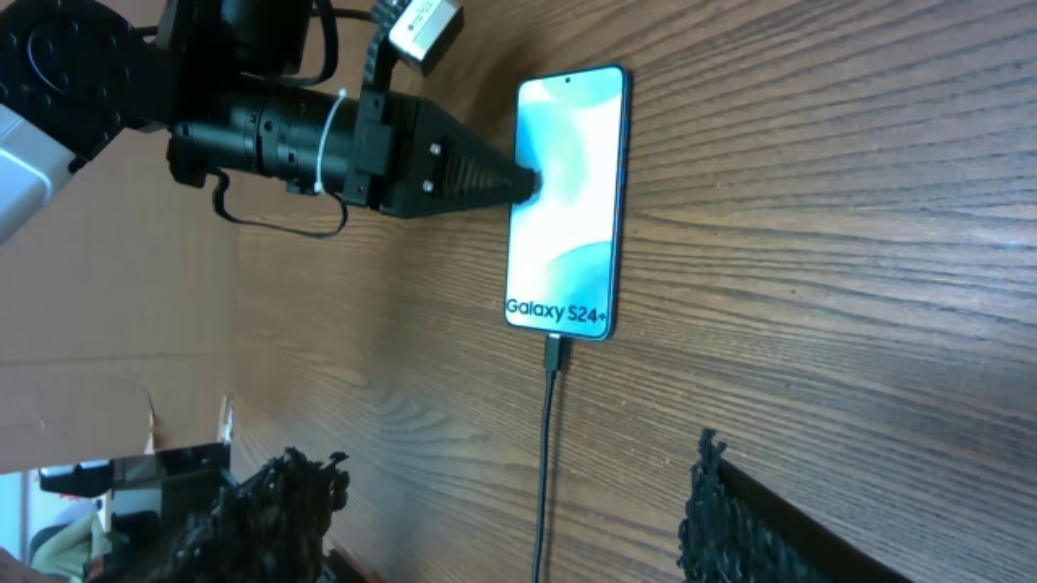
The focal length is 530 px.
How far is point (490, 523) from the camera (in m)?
0.385
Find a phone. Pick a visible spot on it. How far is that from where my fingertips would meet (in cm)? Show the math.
Where the fingertips would meet: at (512, 482), depth ≈ 9.5 cm
Phone: at (574, 104), depth ≈ 31.8 cm
Forward = object depth - fingertip depth = 31.8 - 9.5 = 22.3 cm
Right of the fingertips ≈ 3.7 cm
Down from the fingertips ≈ -14.7 cm
Straight-line distance = √(forward² + right² + down²) = √(22.3² + 3.7² + (-14.7)²) = 27.0 cm
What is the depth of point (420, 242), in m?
0.456
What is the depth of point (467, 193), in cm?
30.8
